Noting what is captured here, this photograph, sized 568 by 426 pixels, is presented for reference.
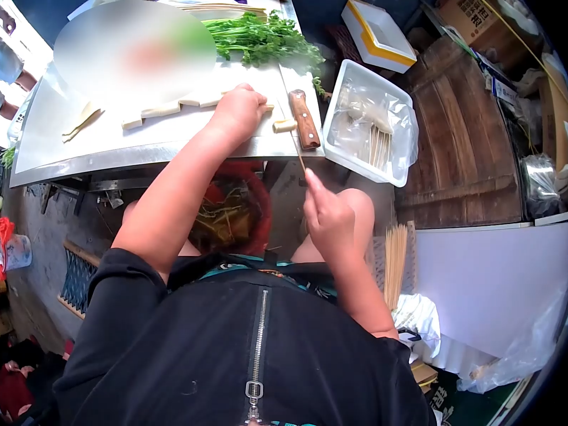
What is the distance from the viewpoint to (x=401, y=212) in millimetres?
953

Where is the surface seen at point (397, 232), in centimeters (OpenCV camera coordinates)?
(40.7, 7.1, 70.3)

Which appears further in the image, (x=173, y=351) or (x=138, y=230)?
(x=138, y=230)

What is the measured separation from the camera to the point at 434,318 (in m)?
0.58

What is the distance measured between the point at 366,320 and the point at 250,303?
0.616 ft

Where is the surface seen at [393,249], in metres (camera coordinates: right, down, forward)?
(0.389, 0.129, 0.694)

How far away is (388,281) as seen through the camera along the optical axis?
69.0 centimetres

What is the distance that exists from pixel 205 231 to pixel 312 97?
0.47 meters

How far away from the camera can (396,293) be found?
2.276 ft

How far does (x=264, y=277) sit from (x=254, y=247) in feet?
0.96

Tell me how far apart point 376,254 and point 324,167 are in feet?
1.43

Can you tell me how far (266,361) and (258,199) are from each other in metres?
0.46

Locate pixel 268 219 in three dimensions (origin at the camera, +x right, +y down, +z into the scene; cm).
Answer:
(-4.3, 1.8, 59.9)

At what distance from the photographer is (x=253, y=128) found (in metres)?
0.30

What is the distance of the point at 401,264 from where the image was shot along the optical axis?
0.70m

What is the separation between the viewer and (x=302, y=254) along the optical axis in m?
0.54

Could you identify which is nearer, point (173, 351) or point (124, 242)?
point (173, 351)

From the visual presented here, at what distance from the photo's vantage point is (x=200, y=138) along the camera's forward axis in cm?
25.9

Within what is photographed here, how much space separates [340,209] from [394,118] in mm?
388

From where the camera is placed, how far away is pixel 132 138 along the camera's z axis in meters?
0.32
